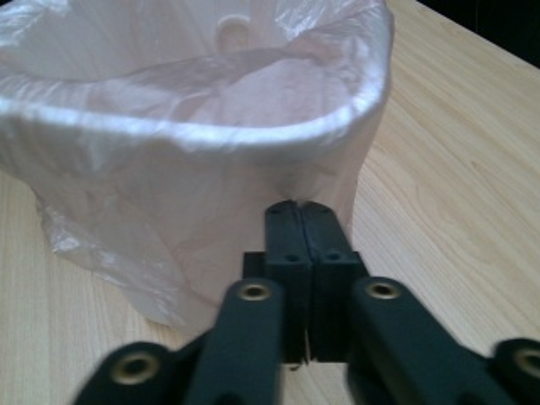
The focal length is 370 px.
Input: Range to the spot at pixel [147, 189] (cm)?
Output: 12.2
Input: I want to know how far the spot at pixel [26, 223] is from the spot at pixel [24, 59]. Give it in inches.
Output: 5.6
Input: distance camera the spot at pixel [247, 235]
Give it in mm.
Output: 143
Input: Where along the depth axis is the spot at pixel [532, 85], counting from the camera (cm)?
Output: 39.0
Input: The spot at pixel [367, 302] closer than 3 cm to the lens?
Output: No.
